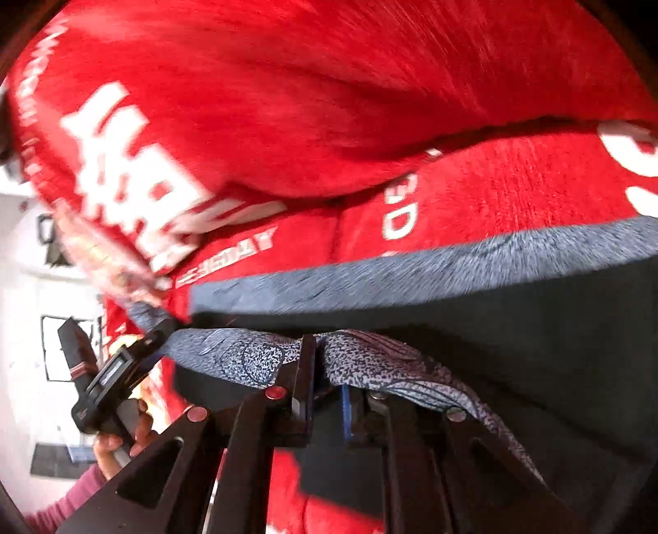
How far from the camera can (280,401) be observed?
2.99 inches

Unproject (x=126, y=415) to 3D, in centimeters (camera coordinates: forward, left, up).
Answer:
(15.8, 18.6, -12.8)

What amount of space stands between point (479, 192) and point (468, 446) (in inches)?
6.43

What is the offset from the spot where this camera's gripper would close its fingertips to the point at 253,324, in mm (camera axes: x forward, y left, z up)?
(140, 78, -13)

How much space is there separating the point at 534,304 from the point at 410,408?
0.112m

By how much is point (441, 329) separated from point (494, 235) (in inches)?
2.88

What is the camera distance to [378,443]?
63 mm

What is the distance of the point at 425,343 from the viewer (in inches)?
6.01

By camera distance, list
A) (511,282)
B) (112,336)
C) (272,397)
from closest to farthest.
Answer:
(272,397) → (511,282) → (112,336)

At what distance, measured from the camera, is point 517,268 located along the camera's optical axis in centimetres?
12.4

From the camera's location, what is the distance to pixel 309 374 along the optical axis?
90 mm

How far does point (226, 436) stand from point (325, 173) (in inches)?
7.13

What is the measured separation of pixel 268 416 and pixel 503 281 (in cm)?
14.9

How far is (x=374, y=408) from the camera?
0.075 meters

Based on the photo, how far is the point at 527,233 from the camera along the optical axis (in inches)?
4.80

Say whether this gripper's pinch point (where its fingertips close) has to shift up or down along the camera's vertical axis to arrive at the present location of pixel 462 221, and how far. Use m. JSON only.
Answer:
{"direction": "up", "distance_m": 0.078}

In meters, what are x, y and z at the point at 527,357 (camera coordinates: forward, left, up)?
(0.107, -0.120, -0.046)

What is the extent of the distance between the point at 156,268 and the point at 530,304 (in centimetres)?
53.2

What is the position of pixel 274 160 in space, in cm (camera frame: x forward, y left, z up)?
(17.2, 3.6, 8.9)

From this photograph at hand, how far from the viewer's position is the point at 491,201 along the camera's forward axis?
14.2 centimetres

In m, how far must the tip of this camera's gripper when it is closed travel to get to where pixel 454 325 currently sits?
0.084

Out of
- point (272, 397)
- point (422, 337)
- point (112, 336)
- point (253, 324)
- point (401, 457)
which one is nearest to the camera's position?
point (401, 457)

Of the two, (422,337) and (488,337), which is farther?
(422,337)

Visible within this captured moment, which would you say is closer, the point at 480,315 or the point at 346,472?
the point at 480,315

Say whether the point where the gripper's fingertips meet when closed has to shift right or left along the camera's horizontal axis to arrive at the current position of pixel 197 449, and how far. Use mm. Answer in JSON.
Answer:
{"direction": "left", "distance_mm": 36}

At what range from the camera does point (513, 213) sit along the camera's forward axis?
0.426ft

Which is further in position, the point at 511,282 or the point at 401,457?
the point at 511,282
